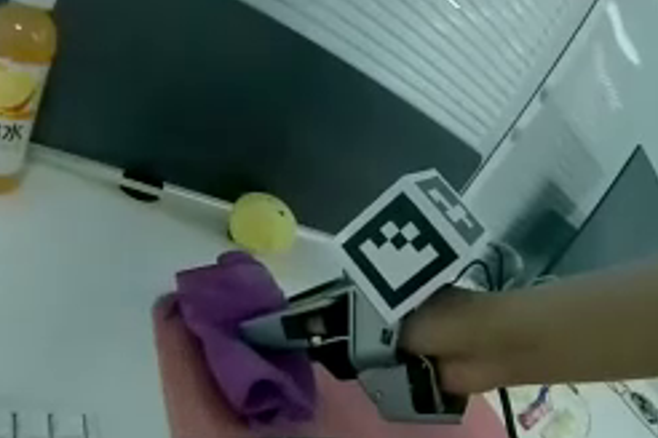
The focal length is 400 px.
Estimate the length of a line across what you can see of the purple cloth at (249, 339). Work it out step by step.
Real size ≈ 15.2 cm
Edges: (208, 267), (298, 424)
Size in pixels = √((298 − 208)² + (424 − 267)²) = 181 px
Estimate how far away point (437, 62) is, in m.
0.551
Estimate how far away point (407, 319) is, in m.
0.241
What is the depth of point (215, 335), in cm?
32.5
